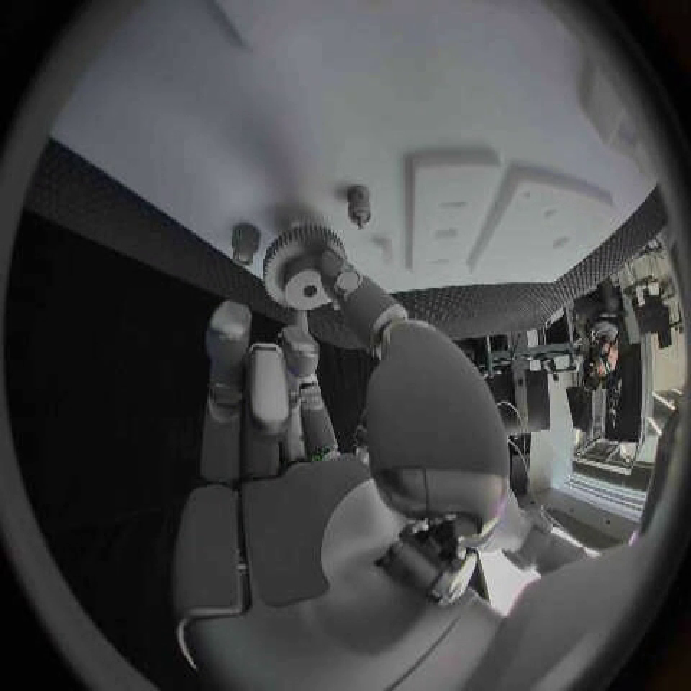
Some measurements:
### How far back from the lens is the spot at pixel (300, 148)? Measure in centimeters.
Looks like 8 centimeters.

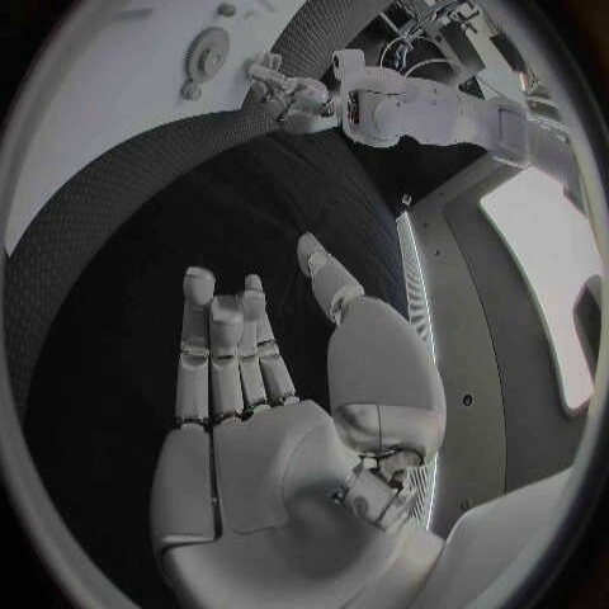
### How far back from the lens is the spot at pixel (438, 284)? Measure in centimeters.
Looks like 182 centimeters.

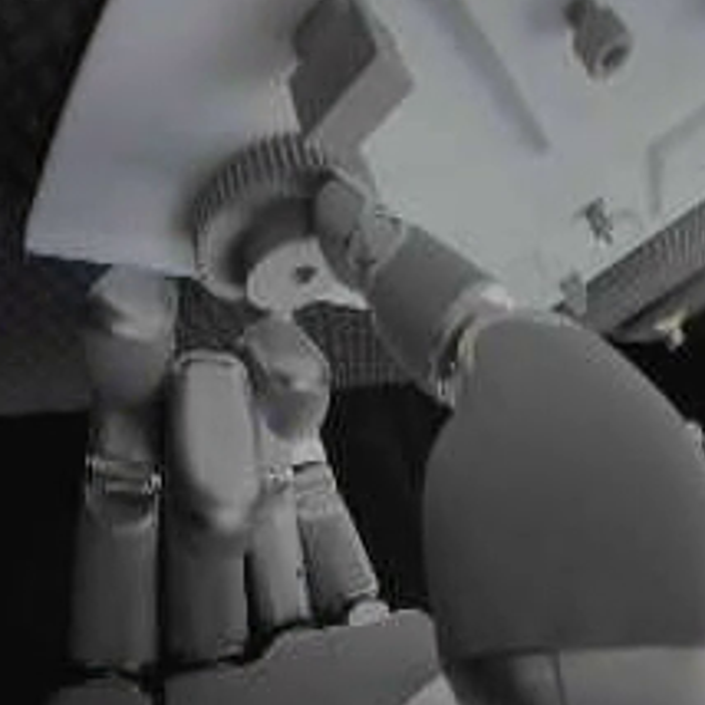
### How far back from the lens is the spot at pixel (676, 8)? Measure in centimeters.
Looks like 9 centimeters.

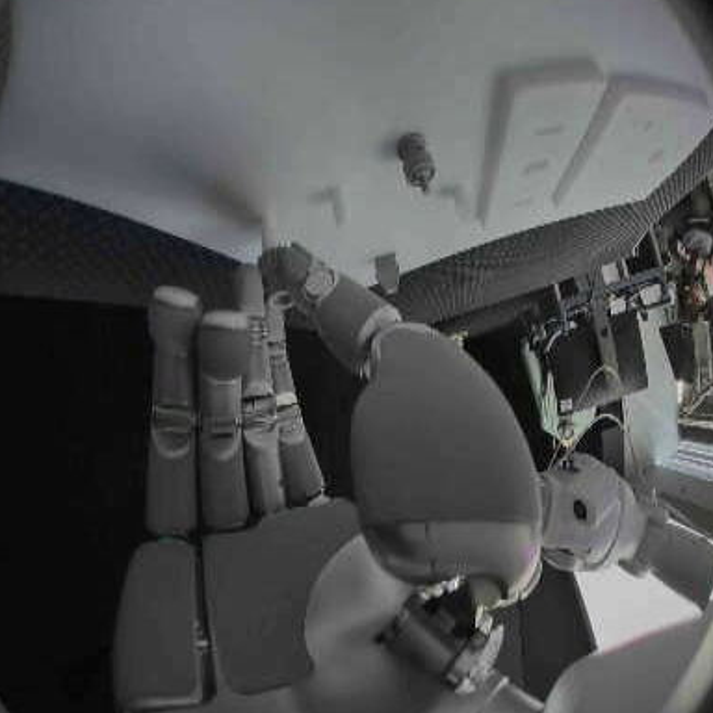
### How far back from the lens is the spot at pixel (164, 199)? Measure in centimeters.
Looks like 8 centimeters.

